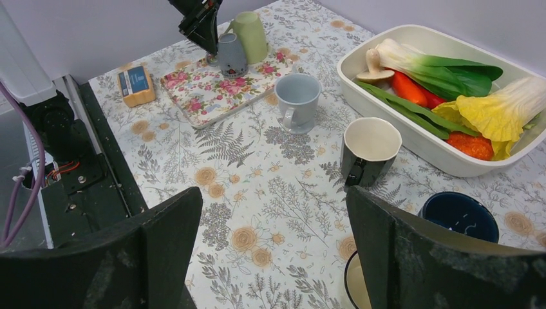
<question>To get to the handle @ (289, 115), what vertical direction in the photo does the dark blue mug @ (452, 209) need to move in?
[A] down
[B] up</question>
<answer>[B]</answer>
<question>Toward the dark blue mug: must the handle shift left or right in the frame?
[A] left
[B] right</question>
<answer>[B]</answer>
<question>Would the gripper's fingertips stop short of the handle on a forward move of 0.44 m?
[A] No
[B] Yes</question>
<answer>[A]</answer>
